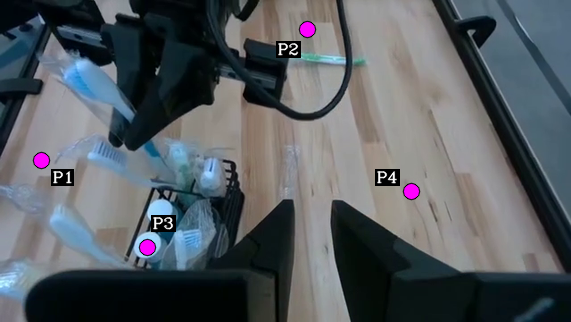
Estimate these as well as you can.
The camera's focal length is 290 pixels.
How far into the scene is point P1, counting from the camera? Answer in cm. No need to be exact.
39
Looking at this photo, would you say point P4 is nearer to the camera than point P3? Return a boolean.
False
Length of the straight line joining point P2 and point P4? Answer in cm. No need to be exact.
35
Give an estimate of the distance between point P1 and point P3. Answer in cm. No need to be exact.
26
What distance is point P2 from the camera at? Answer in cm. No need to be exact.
54
